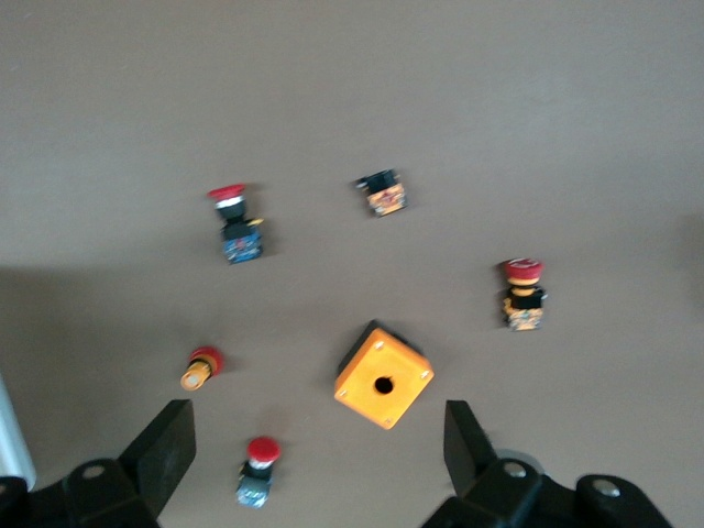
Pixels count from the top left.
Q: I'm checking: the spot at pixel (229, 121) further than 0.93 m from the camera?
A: No.
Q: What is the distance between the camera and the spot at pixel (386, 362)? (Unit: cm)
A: It's about 43.4 cm away.
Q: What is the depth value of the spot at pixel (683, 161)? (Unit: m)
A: Roughly 0.454 m from the viewpoint.
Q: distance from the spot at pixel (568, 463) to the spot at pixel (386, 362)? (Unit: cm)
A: approx 30.2 cm
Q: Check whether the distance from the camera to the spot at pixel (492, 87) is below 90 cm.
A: Yes.
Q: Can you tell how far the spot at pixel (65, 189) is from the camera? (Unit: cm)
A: About 45.2 cm.
